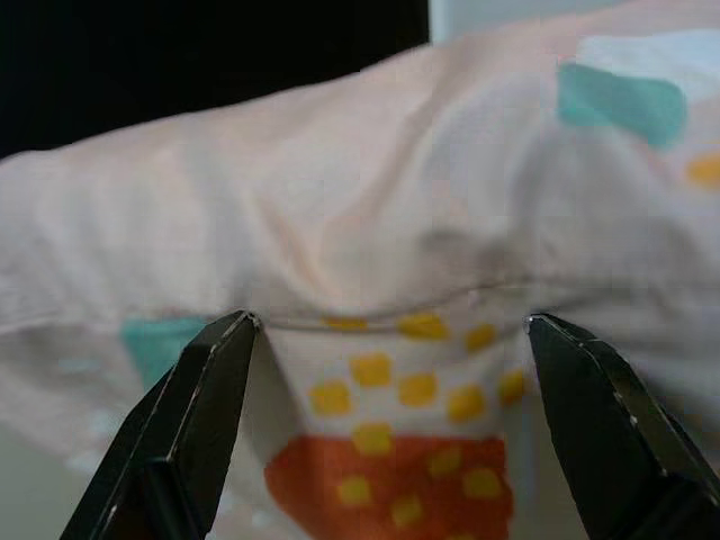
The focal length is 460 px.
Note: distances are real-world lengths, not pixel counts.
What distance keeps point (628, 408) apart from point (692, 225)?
4.1cm

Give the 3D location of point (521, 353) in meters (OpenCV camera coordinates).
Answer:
(0.036, 0.019, 0.105)

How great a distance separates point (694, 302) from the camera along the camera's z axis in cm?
9.1

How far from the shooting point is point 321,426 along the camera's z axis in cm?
11.3

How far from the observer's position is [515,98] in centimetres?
9.8

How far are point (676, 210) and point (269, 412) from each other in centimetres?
10.1

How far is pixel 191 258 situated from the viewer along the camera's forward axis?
0.113 metres

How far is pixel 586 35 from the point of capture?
0.100 m

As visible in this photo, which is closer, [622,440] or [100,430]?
[622,440]

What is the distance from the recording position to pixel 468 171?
3.89 inches

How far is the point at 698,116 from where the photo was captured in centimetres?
9.1

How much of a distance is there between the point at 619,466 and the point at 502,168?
60 millimetres

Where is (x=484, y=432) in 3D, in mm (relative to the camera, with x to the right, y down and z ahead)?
(29, 39, 109)

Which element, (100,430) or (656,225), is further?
(100,430)

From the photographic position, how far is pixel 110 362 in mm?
125

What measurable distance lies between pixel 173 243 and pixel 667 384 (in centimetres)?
11.7

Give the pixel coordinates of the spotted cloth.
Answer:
[394, 225]
